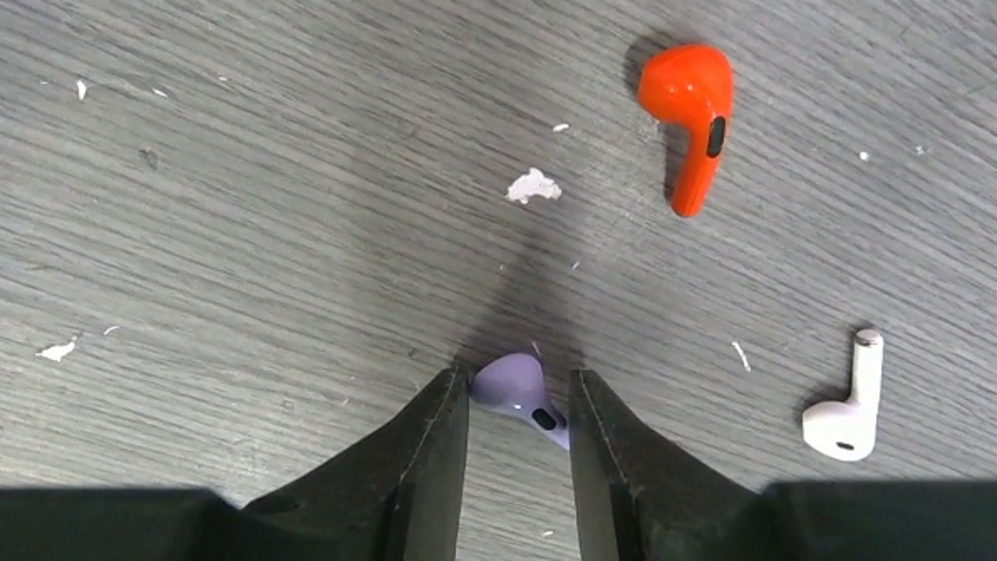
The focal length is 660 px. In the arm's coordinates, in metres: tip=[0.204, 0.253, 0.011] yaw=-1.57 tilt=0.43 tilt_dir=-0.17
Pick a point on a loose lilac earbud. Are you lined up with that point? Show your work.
Loose lilac earbud: at (506, 386)
Where the gripper would land: (517, 382)
Error right in the picture ≈ -0.003 m
Error up in the picture ≈ 0.000 m
Picture right, in the arm's axes = (cos(yaw), sin(yaw)) = (cos(-1.57), sin(-1.57)) = (0.001, -1.000)
Picture up, in the arm's axes = (-sin(yaw), cos(yaw)) = (1.000, 0.001)
Move = error right × picture right + error up × picture up = -0.003 × (0.001, -1.000) + 0.000 × (1.000, 0.001) = (0.000, 0.003) m
Target = tip + move = (0.204, 0.253) + (0.000, 0.003) = (0.204, 0.256) m
Distance to move = √(0.000² + 0.003²) = 0.003 m
Lined up (within 0.02 m)? 0.003 < 0.02, so yes
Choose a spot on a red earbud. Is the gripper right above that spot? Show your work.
Red earbud: at (689, 113)
Where the gripper would land: (517, 382)
Error right in the picture ≈ 0.030 m
Error up in the picture ≈ 0.061 m
Picture right, in the arm's axes = (cos(yaw), sin(yaw)) = (cos(-1.57), sin(-1.57)) = (0.001, -1.000)
Picture up, in the arm's axes = (-sin(yaw), cos(yaw)) = (1.000, 0.001)
Move = error right × picture right + error up × picture up = 0.030 × (0.001, -1.000) + 0.061 × (1.000, 0.001) = (0.061, -0.030) m
Target = tip + move = (0.204, 0.253) + (0.061, -0.030) = (0.265, 0.223) m
Distance to move = √(0.061² + (-0.030)²) = 0.068 m
Lined up (within 0.02 m)? 0.068 ≥ 0.02, so no
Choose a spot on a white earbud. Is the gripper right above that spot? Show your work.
White earbud: at (843, 416)
Where the gripper would land: (517, 382)
Error right in the picture ≈ 0.076 m
Error up in the picture ≈ -0.011 m
Picture right, in the arm's axes = (cos(yaw), sin(yaw)) = (cos(-1.57), sin(-1.57)) = (0.001, -1.000)
Picture up, in the arm's axes = (-sin(yaw), cos(yaw)) = (1.000, 0.001)
Move = error right × picture right + error up × picture up = 0.076 × (0.001, -1.000) + (-0.011) × (1.000, 0.001) = (-0.011, -0.076) m
Target = tip + move = (0.204, 0.253) + (-0.011, -0.076) = (0.193, 0.177) m
Distance to move = √((-0.011)² + (-0.076)²) = 0.077 m
Lined up (within 0.02 m)? 0.077 ≥ 0.02, so no
